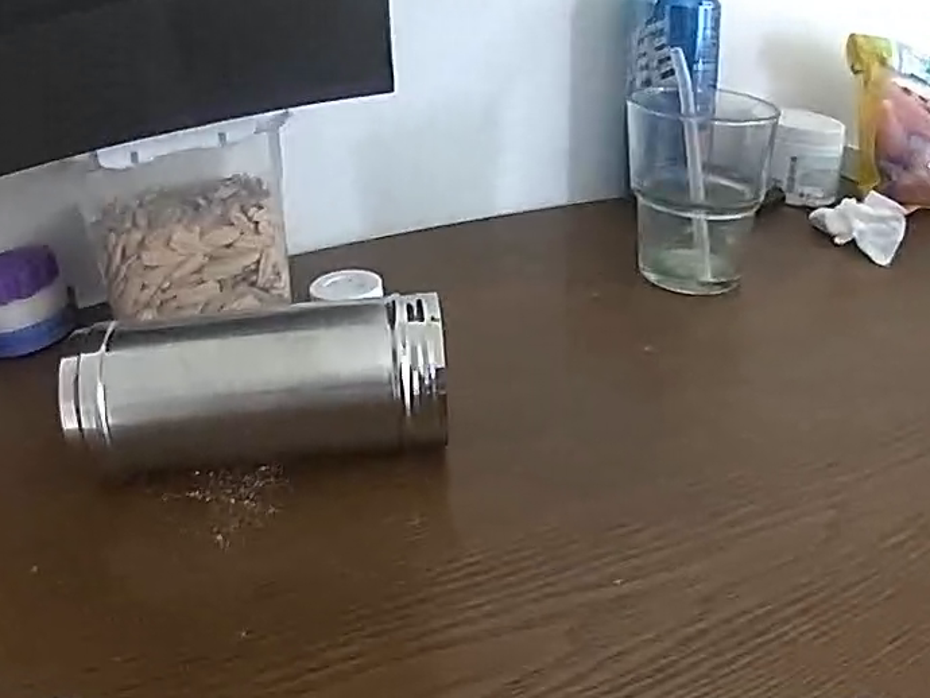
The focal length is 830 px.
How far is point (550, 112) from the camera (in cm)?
56.1
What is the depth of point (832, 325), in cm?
44.1
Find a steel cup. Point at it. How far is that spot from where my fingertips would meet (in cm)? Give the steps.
Where the fingertips would meet: pixel (463, 691), depth ≈ 13.1 cm
Steel cup: pixel (254, 399), depth ≈ 32.1 cm
Ahead = object depth - fingertip depth = 32.1 - 13.1 = 19.0 cm
Right of the fingertips ≈ -8.3 cm
Down from the fingertips ≈ -6.5 cm
Distance = √(ahead² + right² + down²) = √(19.0² + (-8.3)² + (-6.5)²) = 21.7 cm
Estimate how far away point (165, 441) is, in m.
0.325
